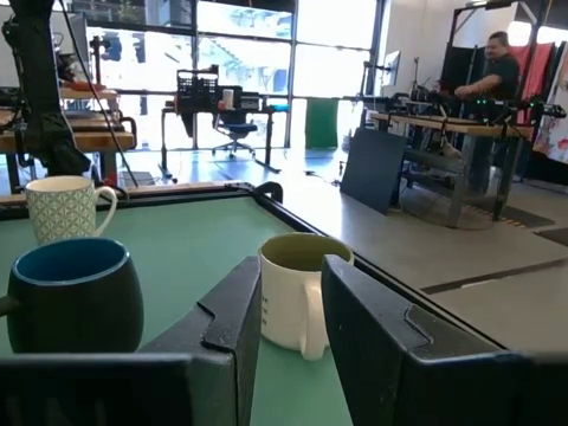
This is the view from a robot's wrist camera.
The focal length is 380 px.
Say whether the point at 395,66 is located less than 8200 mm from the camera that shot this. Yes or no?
Yes
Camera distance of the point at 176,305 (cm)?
Roughly 42.0 cm.
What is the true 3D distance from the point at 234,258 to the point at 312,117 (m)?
Somewhere around 4.229 m.
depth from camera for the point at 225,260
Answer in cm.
Approximately 53.6 cm.
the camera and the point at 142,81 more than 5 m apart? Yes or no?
No
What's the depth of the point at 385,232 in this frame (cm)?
About 280.0 cm from the camera.
